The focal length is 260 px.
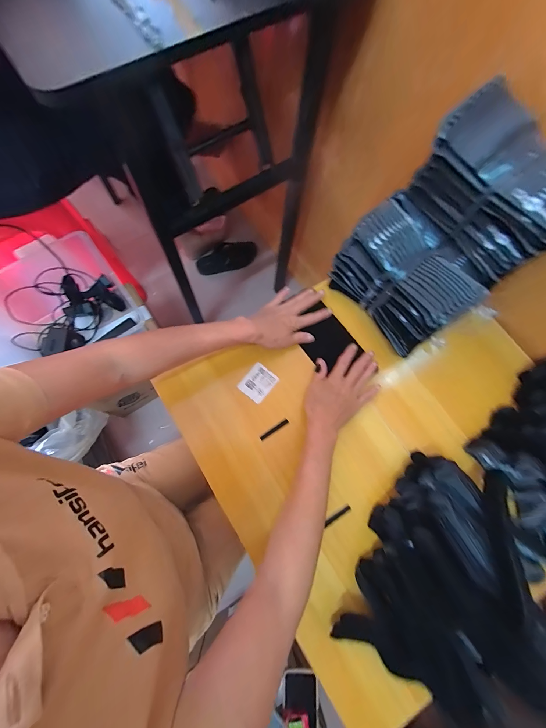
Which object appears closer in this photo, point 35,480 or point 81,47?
point 35,480

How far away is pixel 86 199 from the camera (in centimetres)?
111.1

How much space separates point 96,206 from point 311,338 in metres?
1.233

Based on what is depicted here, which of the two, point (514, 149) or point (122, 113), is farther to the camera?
point (122, 113)

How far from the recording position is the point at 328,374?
1.498 ft

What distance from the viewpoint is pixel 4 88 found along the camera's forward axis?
0.456 m

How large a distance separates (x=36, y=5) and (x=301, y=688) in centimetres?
141.1

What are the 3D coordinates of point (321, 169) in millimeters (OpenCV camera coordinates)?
(121, -506, 754)

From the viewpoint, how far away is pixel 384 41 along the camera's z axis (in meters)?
0.552

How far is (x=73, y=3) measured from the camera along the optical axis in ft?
1.593

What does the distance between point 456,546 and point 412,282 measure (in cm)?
35.5

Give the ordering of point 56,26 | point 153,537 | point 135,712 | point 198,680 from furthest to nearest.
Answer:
point 56,26, point 153,537, point 198,680, point 135,712

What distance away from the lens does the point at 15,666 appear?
0.111 m

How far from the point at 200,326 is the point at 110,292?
481 mm

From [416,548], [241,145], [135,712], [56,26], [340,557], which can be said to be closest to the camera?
[135,712]

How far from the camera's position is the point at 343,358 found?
46.3 cm

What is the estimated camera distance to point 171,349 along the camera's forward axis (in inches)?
14.15

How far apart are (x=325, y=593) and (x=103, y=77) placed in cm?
70.7

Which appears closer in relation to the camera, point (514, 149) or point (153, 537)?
point (153, 537)

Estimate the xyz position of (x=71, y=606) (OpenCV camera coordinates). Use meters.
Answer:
(-0.140, 0.169, 0.162)

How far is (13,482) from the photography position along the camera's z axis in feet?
0.624

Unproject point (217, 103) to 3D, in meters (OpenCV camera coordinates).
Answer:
(-0.196, -0.876, 0.966)

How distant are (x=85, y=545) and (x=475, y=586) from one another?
41.7 centimetres
